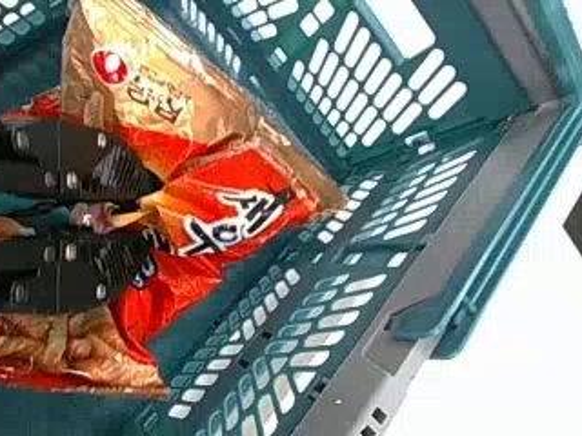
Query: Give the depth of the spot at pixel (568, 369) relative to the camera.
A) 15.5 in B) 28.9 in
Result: A
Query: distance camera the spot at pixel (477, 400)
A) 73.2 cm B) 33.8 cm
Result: B
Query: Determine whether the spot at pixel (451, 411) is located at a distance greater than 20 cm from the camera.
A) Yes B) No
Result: A
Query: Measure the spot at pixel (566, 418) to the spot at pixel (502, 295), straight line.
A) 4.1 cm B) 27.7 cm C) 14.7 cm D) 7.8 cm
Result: C
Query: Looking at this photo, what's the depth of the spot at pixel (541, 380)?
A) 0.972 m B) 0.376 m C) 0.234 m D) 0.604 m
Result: B
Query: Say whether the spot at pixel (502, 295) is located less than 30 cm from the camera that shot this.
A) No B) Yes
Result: A
